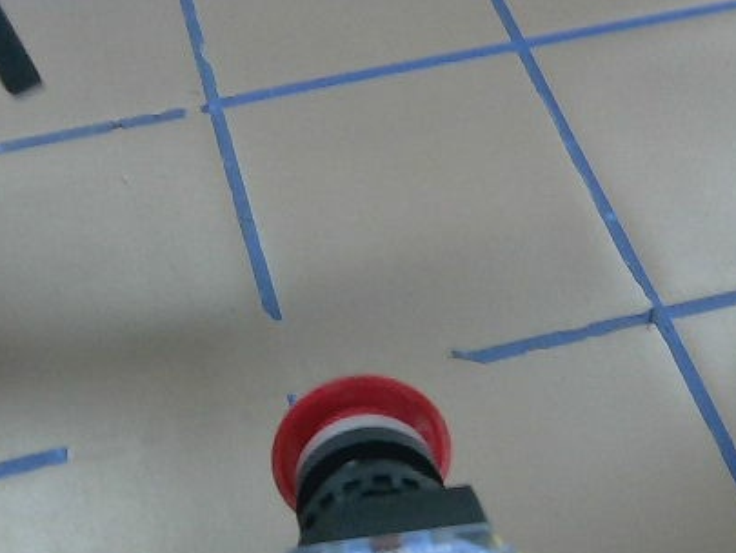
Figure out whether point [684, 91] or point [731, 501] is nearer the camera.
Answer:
Point [731, 501]
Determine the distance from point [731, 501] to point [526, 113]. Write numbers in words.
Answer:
Thirty centimetres
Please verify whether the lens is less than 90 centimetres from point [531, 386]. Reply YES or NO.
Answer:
YES
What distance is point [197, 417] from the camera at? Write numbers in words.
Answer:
Forty-nine centimetres
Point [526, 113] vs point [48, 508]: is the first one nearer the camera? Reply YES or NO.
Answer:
NO
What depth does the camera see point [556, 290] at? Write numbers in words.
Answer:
Fifty-five centimetres
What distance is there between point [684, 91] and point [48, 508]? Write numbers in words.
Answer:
Fifty-two centimetres
